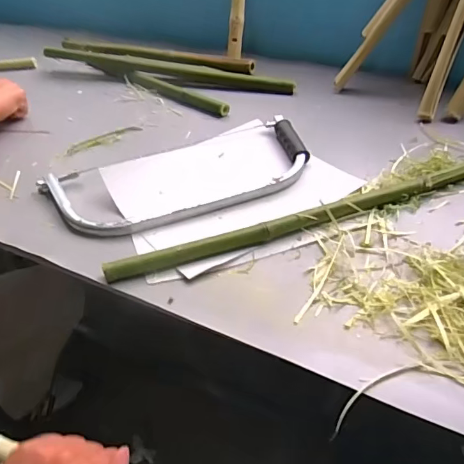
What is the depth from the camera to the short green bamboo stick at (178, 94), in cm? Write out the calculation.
Edges: (128, 75), (228, 112)
Actual span across the view ≈ 19.3 cm
Apparent span = √((228 − 128)² + (112 − 75)²) = 107 px
Focal length ≈ 450 px
Depth = focal length × actual span / apparent span = 450 × 19.3 / 107 = 81.2 cm
